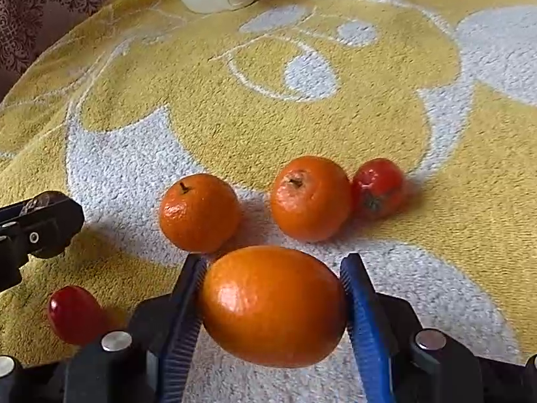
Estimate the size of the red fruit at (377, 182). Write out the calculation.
Real span ≈ 2.7 cm
Opposite edges: (375, 159), (382, 217)
Apparent span = √((382 - 375)² + (217 - 159)²) = 58 px
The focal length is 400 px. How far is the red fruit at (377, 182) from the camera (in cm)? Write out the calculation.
Depth = focal length · real span / apparent span = 400 · 2.7 / 58 = 18.6 cm
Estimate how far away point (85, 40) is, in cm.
44.3
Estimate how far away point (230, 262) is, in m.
0.107
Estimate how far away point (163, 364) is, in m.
0.074
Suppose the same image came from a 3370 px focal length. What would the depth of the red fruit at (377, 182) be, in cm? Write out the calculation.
Depth = focal length · real span / apparent span = 3370 · 2.7 / 58 = 156.9 cm
